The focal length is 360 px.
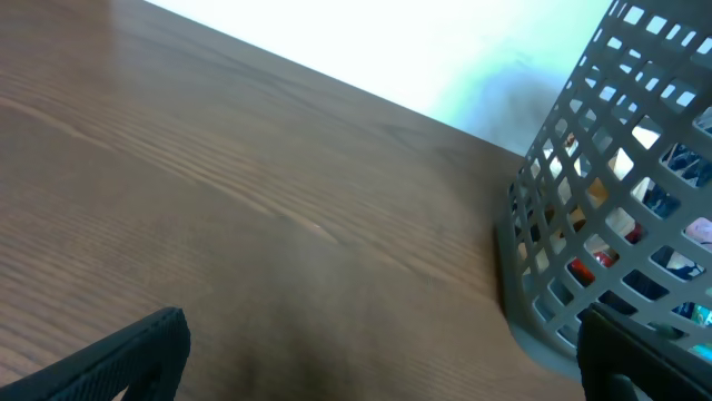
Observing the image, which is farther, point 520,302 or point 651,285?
point 520,302

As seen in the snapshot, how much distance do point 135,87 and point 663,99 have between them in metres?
0.475

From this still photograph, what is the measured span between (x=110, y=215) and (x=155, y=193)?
0.039 meters

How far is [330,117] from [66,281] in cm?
34.8

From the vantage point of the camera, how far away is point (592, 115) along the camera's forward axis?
0.288 meters

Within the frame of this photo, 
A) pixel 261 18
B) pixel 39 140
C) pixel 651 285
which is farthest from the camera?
pixel 261 18

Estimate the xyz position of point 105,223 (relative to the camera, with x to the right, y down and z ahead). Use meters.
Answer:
(-0.189, 0.017, 0.267)

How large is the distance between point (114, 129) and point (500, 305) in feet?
1.317

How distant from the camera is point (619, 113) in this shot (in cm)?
24.3

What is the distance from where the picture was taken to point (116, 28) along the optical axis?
49.2 cm

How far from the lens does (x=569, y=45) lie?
1.660 ft

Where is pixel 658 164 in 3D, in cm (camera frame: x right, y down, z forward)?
(16.4, -2.0, 19.6)

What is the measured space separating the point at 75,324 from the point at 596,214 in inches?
13.07

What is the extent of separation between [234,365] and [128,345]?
0.167 m

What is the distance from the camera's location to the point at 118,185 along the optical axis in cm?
29.7

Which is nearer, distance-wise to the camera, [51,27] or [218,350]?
[218,350]

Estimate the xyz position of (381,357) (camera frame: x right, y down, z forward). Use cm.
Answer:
(1.6, 11.2, 25.8)

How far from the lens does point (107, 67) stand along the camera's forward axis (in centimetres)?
41.6

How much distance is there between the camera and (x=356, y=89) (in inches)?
23.38

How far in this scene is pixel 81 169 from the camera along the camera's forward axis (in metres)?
0.296

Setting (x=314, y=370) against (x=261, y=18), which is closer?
(x=314, y=370)

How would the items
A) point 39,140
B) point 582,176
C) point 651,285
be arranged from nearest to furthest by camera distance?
point 651,285, point 582,176, point 39,140

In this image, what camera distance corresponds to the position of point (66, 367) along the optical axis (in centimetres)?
6.5
